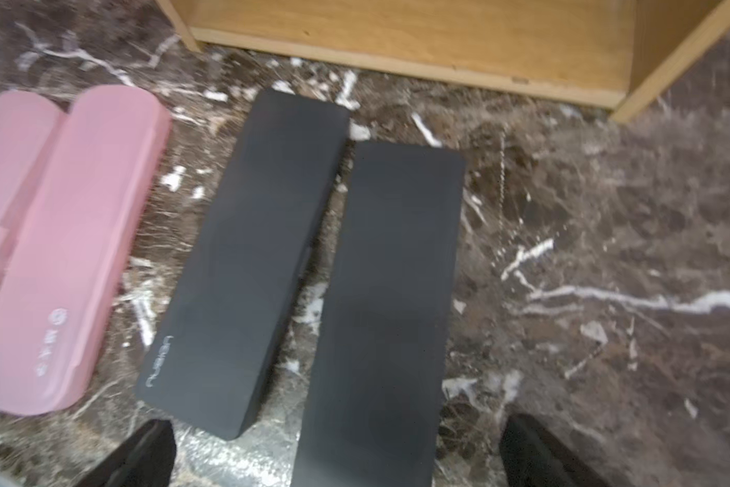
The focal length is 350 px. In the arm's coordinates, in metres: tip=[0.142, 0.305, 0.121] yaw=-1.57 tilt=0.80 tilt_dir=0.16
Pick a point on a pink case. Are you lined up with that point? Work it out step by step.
Pink case: pixel (42, 334)
Going straight down, the gripper lands at: (361, 406)
Gap right in the picture ≈ -0.200 m
Gap up in the picture ≈ 0.035 m
Picture right, in the arm's axes = (cos(yaw), sin(yaw)) = (cos(-1.57), sin(-1.57)) = (0.001, -1.000)
Picture up, in the arm's axes = (-sin(yaw), cos(yaw)) = (1.000, 0.001)
Move = gap right × picture right + gap up × picture up = -0.200 × (0.001, -1.000) + 0.035 × (1.000, 0.001) = (0.035, 0.200) m
Target = tip + move = (0.142, 0.305) + (0.035, 0.200) = (0.177, 0.505) m
Distance to move = √(0.035² + 0.200²) = 0.203 m
Lined up (within 0.02 m)? 0.203 ≥ 0.02, so no
